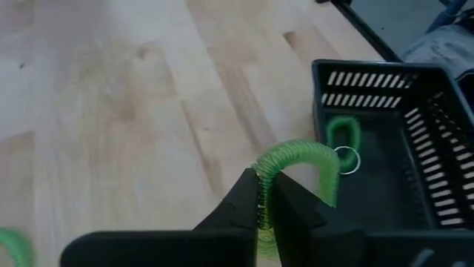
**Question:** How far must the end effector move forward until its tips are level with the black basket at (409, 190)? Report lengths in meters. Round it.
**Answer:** 0.07

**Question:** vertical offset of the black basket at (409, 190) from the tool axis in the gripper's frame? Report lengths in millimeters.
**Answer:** down by 53

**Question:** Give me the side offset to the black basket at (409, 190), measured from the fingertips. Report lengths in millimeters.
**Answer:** right by 130

